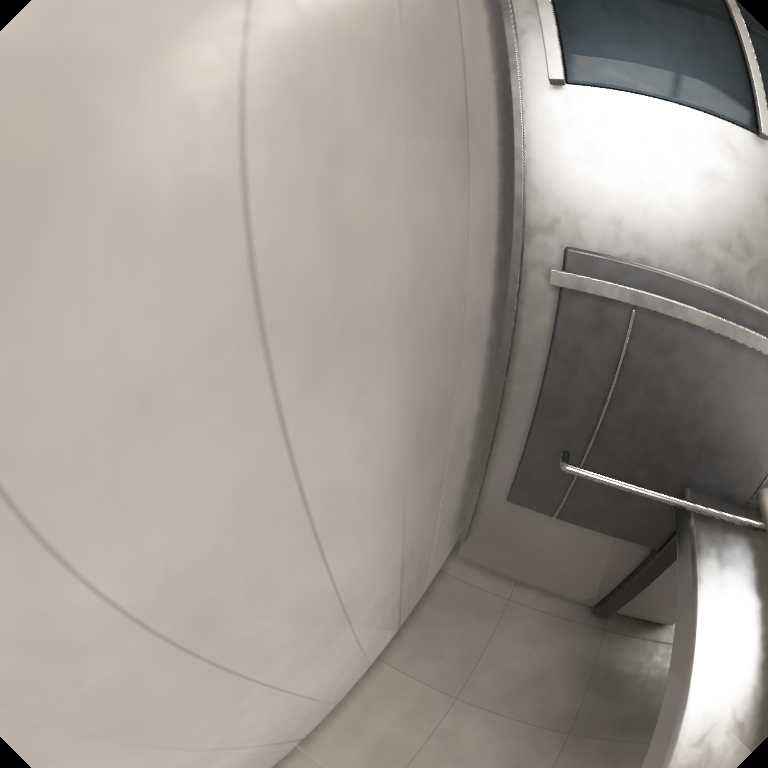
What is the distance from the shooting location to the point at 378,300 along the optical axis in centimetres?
31.0

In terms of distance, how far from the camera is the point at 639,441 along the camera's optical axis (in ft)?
1.945

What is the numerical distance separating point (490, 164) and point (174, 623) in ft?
2.650

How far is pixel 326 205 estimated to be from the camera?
0.707 ft

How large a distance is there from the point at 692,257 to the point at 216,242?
0.788 meters

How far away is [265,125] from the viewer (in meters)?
0.146

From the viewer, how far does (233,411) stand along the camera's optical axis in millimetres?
200

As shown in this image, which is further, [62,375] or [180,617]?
[180,617]

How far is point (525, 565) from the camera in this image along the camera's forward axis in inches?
40.46

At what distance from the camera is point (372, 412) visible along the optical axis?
359mm

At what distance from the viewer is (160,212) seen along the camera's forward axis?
11.9 cm

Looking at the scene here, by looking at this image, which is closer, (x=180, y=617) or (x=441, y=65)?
(x=180, y=617)

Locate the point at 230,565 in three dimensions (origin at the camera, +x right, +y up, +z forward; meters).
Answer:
(-0.135, -0.160, 0.222)

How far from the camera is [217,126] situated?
0.399 ft

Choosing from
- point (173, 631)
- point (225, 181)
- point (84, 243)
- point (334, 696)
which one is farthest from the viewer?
point (334, 696)

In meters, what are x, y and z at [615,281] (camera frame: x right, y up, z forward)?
(0.480, 0.212, 0.504)

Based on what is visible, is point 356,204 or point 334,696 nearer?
point 356,204

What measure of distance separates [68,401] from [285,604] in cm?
33.3

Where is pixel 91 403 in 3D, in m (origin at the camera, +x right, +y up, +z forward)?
(-0.153, -0.010, 0.114)

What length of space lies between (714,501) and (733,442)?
7.14 inches

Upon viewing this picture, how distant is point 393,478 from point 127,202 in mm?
455

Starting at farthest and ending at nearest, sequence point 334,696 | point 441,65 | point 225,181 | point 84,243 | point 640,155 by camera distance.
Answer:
point 334,696 → point 640,155 → point 441,65 → point 225,181 → point 84,243

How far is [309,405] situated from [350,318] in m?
0.087
